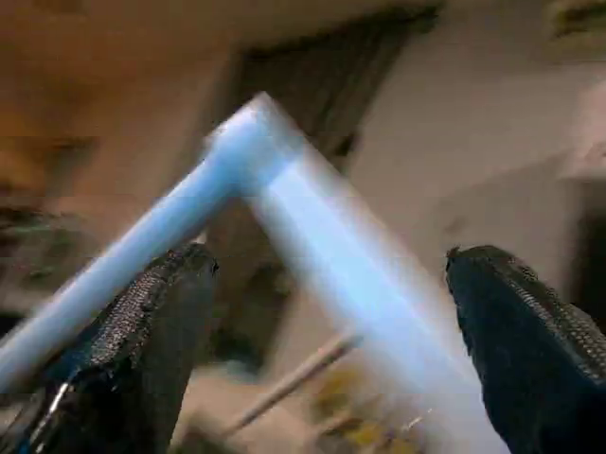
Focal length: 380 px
### Any idea how far the spot at pixel [574, 365] is from the spot at pixel [539, 330] in centimeters?
Roughly 0.7 cm.

### Determine whether the spot at pixel [545, 357] is positioned at a distance of less than 10 cm from the camera.
Yes.

### Compute the depth of the spot at pixel [555, 367] in camera coordinates. Give it in centimeters.
Looks like 5.8 cm.

### Please tell me the depth of the spot at pixel [561, 333] as seen from the camera. Give it in centimeters.
Depth: 5.8 cm.

### Find the distance between the spot at pixel [539, 330] and the camera. Give it in centimeters.
It's 6.1 cm away.

### How far away from the viewer does the spot at pixel [574, 365] sit in centimeters?
Somewhere near 5.5 cm.

